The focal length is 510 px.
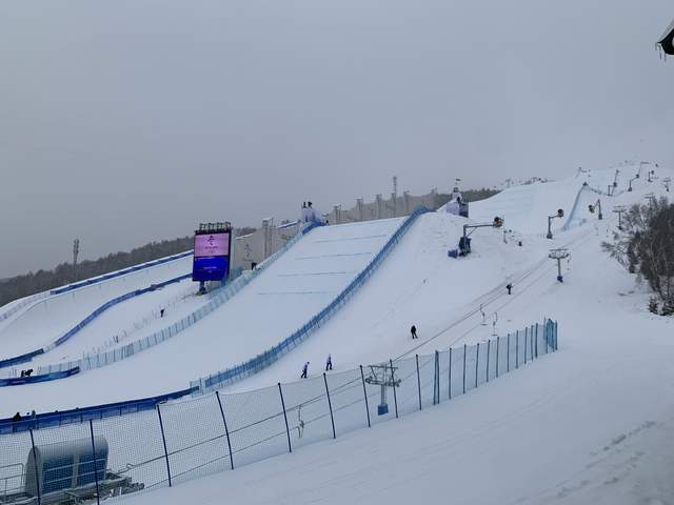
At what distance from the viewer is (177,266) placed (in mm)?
63156

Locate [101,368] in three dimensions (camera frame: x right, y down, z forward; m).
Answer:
(-14.82, 7.33, 31.88)

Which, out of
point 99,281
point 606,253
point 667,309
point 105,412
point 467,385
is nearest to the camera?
point 467,385

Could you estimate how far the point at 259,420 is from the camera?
12.0 meters

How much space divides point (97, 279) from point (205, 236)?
16126mm

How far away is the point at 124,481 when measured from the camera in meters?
10.5

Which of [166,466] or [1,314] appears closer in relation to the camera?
[166,466]

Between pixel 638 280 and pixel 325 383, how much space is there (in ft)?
110

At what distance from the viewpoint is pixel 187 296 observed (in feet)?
163

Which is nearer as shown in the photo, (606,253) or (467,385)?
(467,385)

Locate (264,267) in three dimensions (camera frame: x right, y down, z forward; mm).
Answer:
(-6985, 1479, 49031)

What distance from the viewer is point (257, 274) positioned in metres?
47.8

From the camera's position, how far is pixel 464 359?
1675 centimetres

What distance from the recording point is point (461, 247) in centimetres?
4512

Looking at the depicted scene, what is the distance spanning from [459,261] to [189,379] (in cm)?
2528

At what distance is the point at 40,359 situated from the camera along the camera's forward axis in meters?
38.4

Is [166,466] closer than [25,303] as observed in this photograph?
Yes

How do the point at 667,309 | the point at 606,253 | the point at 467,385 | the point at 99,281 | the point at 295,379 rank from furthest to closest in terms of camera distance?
the point at 99,281, the point at 606,253, the point at 667,309, the point at 295,379, the point at 467,385

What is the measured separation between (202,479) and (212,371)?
1962cm

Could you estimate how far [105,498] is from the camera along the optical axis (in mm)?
10305

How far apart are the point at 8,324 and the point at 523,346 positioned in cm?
4556

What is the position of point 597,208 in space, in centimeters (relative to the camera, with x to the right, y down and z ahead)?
(4079, -684, 7925)

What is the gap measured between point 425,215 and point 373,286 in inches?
629
